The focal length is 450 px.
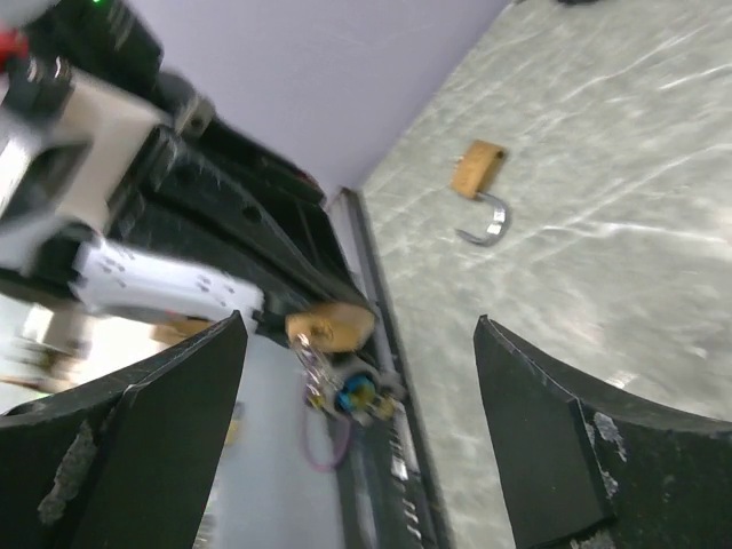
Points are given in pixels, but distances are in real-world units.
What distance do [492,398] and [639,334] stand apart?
259 mm

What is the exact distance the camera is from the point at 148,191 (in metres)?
0.195

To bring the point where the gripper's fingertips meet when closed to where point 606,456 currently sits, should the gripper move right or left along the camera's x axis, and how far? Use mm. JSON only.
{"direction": "right", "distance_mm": 39}

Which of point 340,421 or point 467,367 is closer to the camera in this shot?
point 467,367

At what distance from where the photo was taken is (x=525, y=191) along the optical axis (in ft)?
1.536

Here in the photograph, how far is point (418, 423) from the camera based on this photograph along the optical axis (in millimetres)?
481

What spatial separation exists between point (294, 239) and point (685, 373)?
0.272 m

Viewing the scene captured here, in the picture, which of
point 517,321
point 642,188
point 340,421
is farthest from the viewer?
point 340,421

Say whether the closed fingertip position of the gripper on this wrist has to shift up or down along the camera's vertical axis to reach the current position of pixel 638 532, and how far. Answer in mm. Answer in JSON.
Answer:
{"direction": "down", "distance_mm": 17}

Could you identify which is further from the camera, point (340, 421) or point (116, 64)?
point (340, 421)

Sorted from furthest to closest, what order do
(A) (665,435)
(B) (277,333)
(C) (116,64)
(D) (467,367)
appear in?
(B) (277,333), (D) (467,367), (C) (116,64), (A) (665,435)

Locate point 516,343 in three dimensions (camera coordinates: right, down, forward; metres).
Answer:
(0.037, 0.018, 0.116)

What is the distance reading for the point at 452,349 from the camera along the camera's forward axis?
476mm

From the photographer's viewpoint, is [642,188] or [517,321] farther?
[517,321]

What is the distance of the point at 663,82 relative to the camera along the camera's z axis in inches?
15.02

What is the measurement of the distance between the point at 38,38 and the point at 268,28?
1.545 feet

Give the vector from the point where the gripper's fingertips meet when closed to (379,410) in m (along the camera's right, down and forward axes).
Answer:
(0.007, 0.034, 0.022)

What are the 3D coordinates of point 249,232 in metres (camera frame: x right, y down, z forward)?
(-0.058, -0.018, 0.209)

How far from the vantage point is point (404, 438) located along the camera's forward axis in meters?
0.491

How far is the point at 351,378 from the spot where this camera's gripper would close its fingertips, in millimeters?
29

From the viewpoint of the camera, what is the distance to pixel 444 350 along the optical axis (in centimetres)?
48.6

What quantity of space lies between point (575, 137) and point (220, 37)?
48.0 centimetres

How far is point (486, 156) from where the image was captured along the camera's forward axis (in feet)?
1.668

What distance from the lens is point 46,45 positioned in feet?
0.661

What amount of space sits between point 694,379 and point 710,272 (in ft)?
0.243

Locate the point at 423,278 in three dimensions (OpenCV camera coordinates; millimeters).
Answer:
(61, 8, 555)

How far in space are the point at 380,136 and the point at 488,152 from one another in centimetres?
28.5
